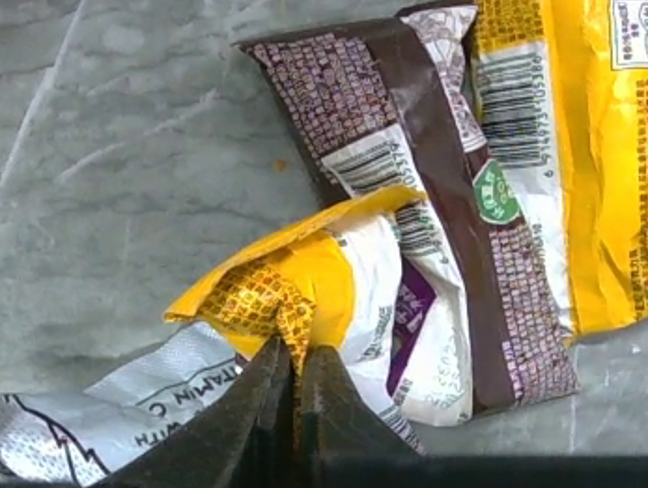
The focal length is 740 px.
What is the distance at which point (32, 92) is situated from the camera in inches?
7.31

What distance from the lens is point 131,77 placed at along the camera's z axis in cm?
18.9

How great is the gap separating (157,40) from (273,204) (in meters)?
0.05

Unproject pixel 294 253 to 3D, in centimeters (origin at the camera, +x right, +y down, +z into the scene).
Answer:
(-0.6, 0.2, 15.4)

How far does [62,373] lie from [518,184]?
12.8cm

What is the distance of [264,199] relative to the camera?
197 mm

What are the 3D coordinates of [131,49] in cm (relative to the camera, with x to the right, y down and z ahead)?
(-4.9, -4.9, 18.9)

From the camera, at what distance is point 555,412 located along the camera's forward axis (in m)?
0.21

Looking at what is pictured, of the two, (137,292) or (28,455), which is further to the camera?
(137,292)

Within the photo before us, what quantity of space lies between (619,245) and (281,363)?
3.82 inches

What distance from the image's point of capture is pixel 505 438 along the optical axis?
21.3 centimetres

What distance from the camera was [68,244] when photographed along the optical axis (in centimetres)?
19.0

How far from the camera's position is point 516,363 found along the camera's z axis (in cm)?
18.4

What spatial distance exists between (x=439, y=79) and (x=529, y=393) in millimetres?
82

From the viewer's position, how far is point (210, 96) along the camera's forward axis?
193 mm

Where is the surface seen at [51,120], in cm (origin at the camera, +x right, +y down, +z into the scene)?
(-6.9, -3.1, 18.7)

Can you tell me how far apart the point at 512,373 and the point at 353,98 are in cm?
7.9

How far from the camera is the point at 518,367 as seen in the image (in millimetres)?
185

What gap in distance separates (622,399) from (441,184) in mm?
101
